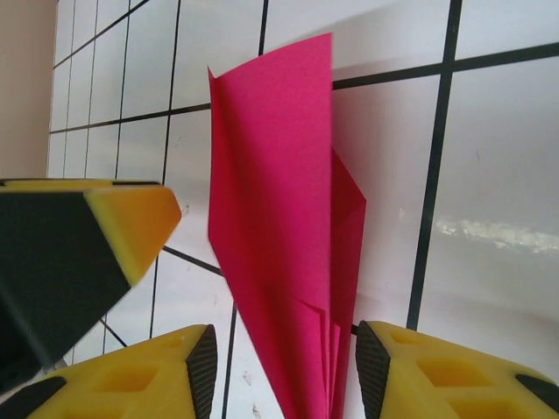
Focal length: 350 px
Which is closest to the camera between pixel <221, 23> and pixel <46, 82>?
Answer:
pixel <221, 23>
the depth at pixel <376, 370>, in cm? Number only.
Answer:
8.0
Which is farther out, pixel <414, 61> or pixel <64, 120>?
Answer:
pixel <64, 120>
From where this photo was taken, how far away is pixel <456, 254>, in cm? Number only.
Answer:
11.3
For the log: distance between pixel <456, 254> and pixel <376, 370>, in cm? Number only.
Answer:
5.3
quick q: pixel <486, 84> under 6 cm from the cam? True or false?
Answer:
False
